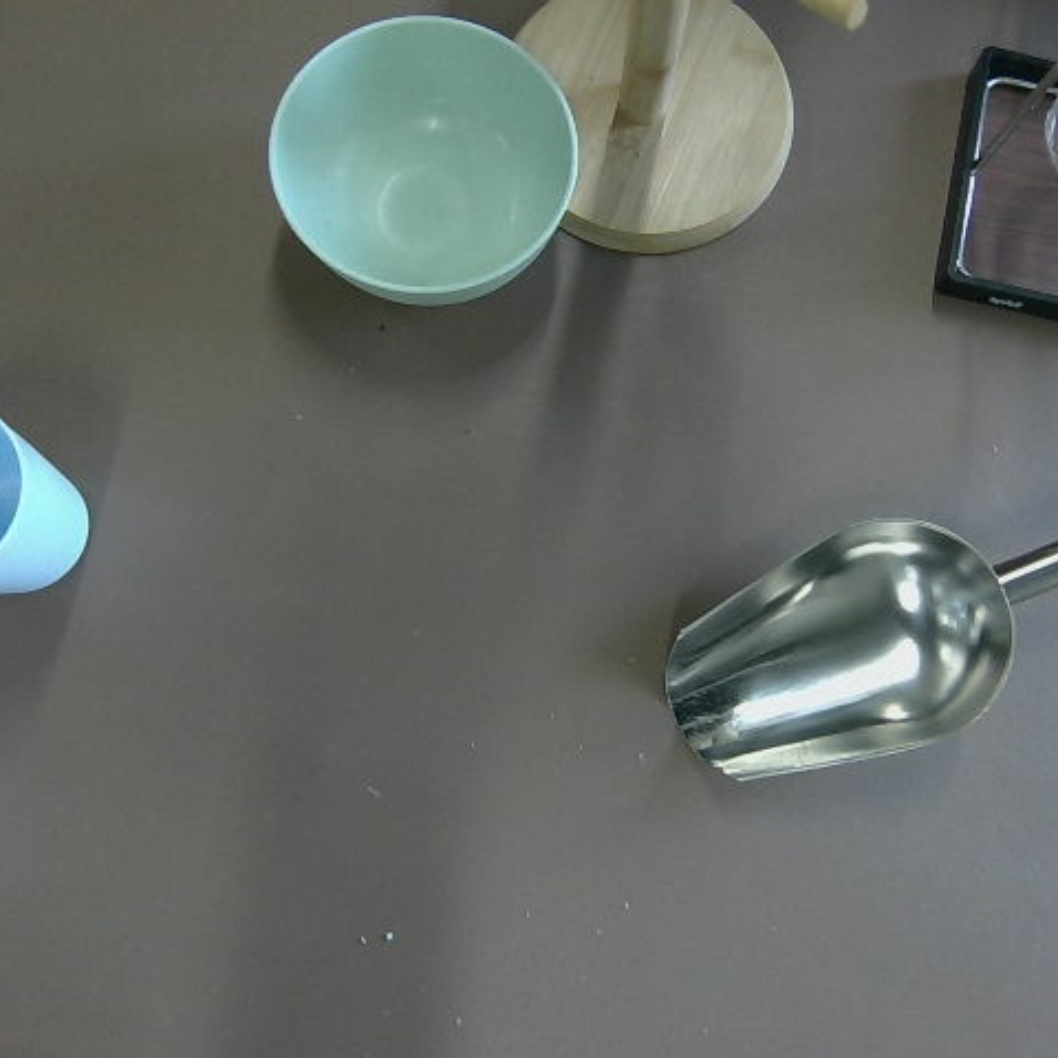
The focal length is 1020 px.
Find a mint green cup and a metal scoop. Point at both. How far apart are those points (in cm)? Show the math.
Mint green cup: pixel (422, 144), depth ≈ 49.3 cm
Metal scoop: pixel (867, 649), depth ≈ 44.4 cm
Offset in the image plane ≈ 31.2 cm
Depth offset = 49.3 - 44.4 = 4.9 cm
Distance = √(offset in the image plane² + depth offset²) = √(31.2² + 4.9²) = 31.6 cm
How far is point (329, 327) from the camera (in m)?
0.487
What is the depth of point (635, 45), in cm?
45.3
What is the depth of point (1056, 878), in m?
0.456
